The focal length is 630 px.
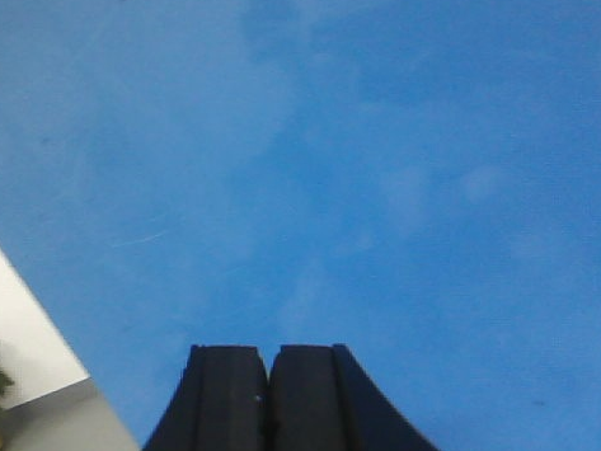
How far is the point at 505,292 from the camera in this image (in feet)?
0.795

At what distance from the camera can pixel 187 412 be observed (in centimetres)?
9.2

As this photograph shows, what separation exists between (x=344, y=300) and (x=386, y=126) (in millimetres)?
69

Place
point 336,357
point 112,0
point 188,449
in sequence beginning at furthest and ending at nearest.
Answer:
point 112,0 > point 336,357 > point 188,449

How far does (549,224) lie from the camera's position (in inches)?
9.60

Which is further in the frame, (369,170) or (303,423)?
(369,170)

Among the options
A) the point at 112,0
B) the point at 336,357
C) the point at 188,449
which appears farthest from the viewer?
the point at 112,0

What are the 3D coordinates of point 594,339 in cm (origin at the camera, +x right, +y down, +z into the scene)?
(10.8, 4.2, 24.1)

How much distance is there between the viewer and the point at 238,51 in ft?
0.786

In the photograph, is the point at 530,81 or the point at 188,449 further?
the point at 530,81

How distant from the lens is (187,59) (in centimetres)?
23.7

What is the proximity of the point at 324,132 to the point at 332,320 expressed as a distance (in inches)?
2.86

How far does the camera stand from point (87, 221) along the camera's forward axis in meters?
0.238

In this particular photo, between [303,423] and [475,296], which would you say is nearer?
[303,423]

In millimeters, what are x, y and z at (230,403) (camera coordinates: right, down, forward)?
(-10, 26, 93)

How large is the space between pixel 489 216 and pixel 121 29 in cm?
15.6

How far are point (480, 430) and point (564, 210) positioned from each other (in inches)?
3.54

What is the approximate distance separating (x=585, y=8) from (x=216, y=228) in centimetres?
15.4

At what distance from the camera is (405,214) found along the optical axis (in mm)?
245

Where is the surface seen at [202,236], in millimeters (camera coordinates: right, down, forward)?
(-37, 4, 235)

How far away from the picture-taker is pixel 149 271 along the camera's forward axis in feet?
0.789

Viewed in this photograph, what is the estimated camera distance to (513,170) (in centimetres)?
24.4

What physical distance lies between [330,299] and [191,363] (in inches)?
5.53
